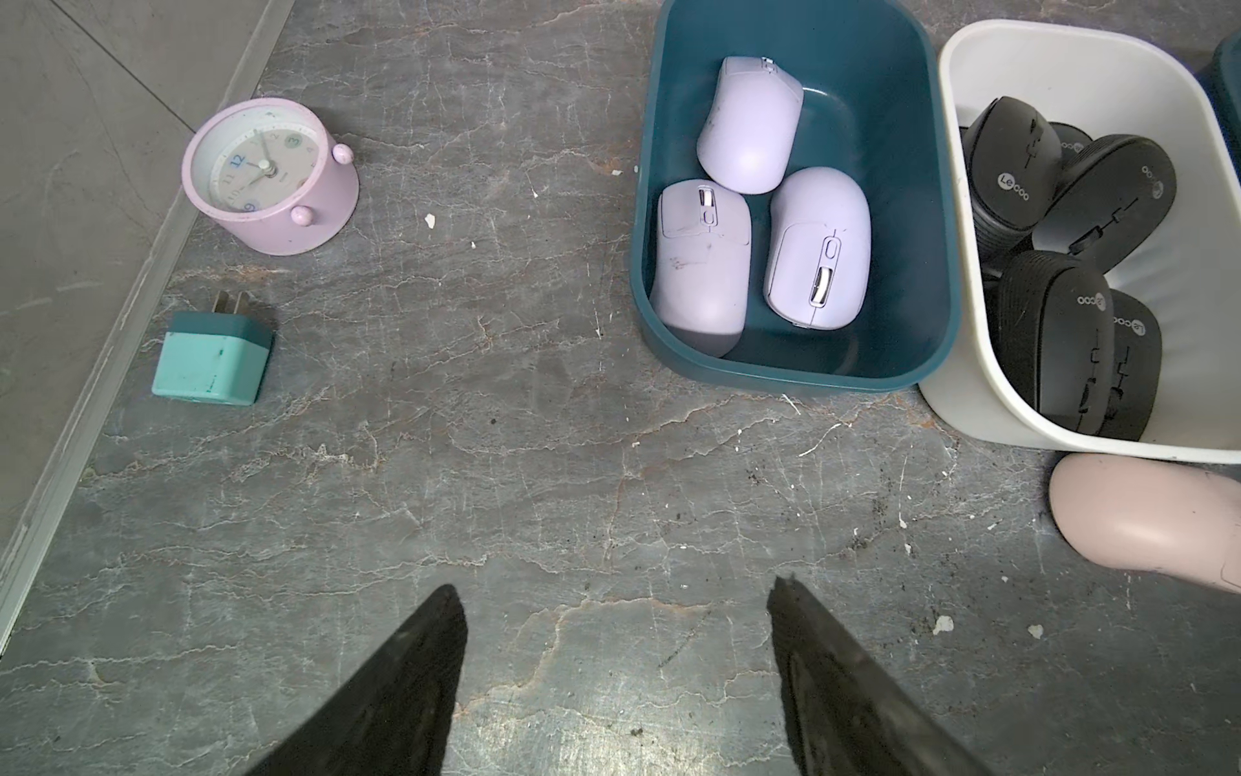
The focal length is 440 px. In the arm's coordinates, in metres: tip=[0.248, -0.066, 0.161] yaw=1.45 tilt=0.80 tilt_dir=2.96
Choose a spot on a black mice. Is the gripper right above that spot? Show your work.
Black mice: pixel (1010, 143)
Going straight down, the gripper lands at: (604, 563)
Error right in the image ≈ 0.229 m
Error up in the image ≈ 0.209 m
Image right, in the arm's axes = (cos(yaw), sin(yaw)) = (cos(1.45), sin(1.45)) = (0.121, 0.993)
Image up, in the arm's axes = (-sin(yaw), cos(yaw)) = (-0.993, 0.121)
Move = error right × image right + error up × image up = 0.229 × (0.121, 0.993) + 0.209 × (-0.993, 0.121) = (-0.180, 0.253) m
New position = tip + move = (0.248, -0.066) + (-0.180, 0.253) = (0.068, 0.187) m
Length of the move = √((-0.180)² + 0.253²) = 0.310 m
Lined up (within 0.02 m)? 0.310 ≥ 0.02, so no
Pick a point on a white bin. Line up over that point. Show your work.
White bin: pixel (1101, 82)
Going straight down, the gripper lands at: (604, 563)
Error right in the image ≈ 0.322 m
Error up in the image ≈ 0.272 m
Image right, in the arm's axes = (cos(yaw), sin(yaw)) = (cos(1.45), sin(1.45)) = (0.121, 0.993)
Image up, in the arm's axes = (-sin(yaw), cos(yaw)) = (-0.993, 0.121)
Move = error right × image right + error up × image up = 0.322 × (0.121, 0.993) + 0.272 × (-0.993, 0.121) = (-0.231, 0.353) m
New position = tip + move = (0.248, -0.066) + (-0.231, 0.353) = (0.017, 0.287) m
Length of the move = √((-0.231)² + 0.353²) = 0.422 m
Lined up before the move (within 0.02 m)? 0.422 ≥ 0.02, so no
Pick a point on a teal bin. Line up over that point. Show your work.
Teal bin: pixel (850, 46)
Going straight down, the gripper lands at: (604, 563)
Error right in the image ≈ 0.160 m
Error up in the image ≈ 0.298 m
Image right, in the arm's axes = (cos(yaw), sin(yaw)) = (cos(1.45), sin(1.45)) = (0.121, 0.993)
Image up, in the arm's axes = (-sin(yaw), cos(yaw)) = (-0.993, 0.121)
Move = error right × image right + error up × image up = 0.160 × (0.121, 0.993) + 0.298 × (-0.993, 0.121) = (-0.277, 0.195) m
New position = tip + move = (0.248, -0.066) + (-0.277, 0.195) = (-0.029, 0.129) m
Length of the move = √((-0.277)² + 0.195²) = 0.339 m
Lined up before the move (within 0.02 m)? 0.339 ≥ 0.02, so no
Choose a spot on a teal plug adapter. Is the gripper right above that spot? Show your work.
Teal plug adapter: pixel (217, 346)
Going straight down, the gripper lands at: (604, 563)
Error right in the image ≈ -0.212 m
Error up in the image ≈ 0.106 m
Image right, in the arm's axes = (cos(yaw), sin(yaw)) = (cos(1.45), sin(1.45)) = (0.121, 0.993)
Image up, in the arm's axes = (-sin(yaw), cos(yaw)) = (-0.993, 0.121)
Move = error right × image right + error up × image up = -0.212 × (0.121, 0.993) + 0.106 × (-0.993, 0.121) = (-0.131, -0.198) m
New position = tip + move = (0.248, -0.066) + (-0.131, -0.198) = (0.117, -0.264) m
Length of the move = √((-0.131)² + (-0.198)²) = 0.237 m
Lined up (within 0.02 m)? 0.237 ≥ 0.02, so no
